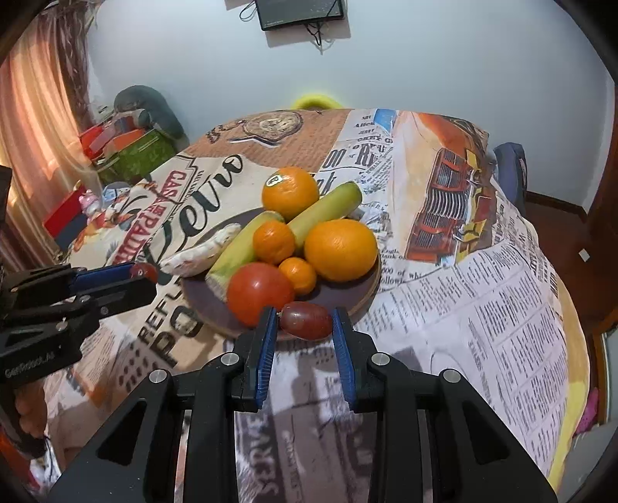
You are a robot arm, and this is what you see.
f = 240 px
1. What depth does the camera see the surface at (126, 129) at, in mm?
1023 millimeters
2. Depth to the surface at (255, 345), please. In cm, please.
8.8 centimeters
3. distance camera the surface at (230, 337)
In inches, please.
7.5 inches
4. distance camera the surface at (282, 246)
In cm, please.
20.0 centimeters
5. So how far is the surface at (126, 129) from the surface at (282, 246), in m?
1.559 meters
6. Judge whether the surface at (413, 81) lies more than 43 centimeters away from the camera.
yes
